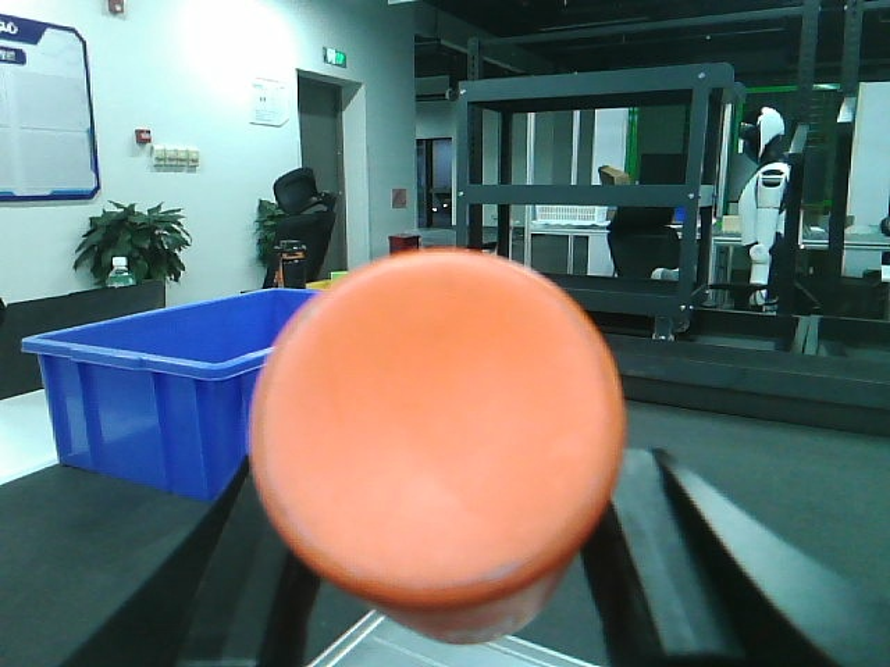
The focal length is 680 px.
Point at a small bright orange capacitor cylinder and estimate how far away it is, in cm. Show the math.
Position in the image: (437, 430)
Edge pixels: (344, 588), (531, 272)
Size in pixels = sqrt((531 - 344)^2 + (588 - 272)^2) = 367 px
Real size: about 4.5 cm
Distance from the camera = focal length * real size / size in pixels = 680 * 4.5 / 367 = 8.3 cm
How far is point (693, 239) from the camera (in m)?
1.659
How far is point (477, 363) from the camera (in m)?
0.087
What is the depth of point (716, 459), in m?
0.936
